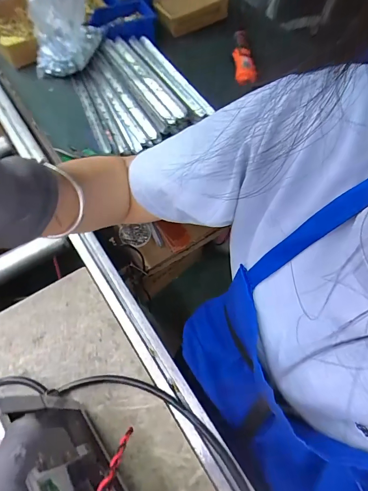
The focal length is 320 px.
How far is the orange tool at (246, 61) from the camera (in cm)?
80.4
